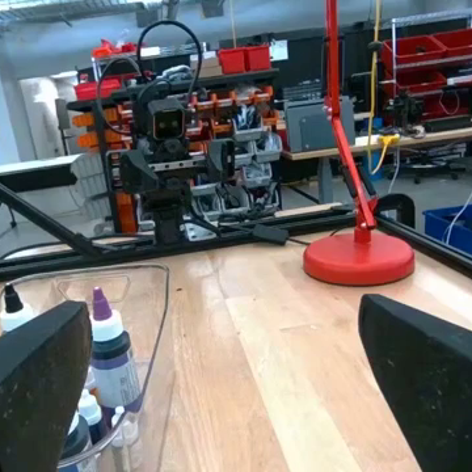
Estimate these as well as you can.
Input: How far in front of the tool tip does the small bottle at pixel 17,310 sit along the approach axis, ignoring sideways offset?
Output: 23.3cm
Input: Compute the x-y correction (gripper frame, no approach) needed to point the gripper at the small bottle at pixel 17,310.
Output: left by 16.3cm, down by 13.6cm
